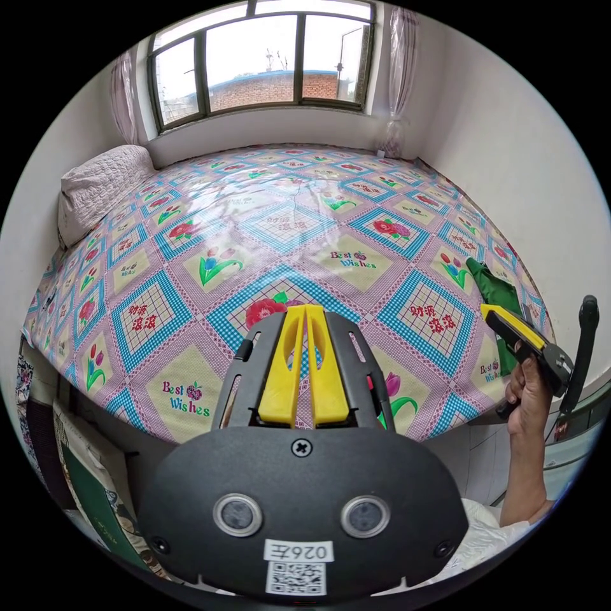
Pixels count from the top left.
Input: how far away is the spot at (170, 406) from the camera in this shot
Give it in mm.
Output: 300
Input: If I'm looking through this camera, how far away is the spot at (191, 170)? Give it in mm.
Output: 1046
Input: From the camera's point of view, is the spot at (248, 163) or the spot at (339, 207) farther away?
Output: spot at (248, 163)
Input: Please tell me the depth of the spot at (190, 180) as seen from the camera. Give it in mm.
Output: 905
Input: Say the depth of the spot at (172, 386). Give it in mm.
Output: 321
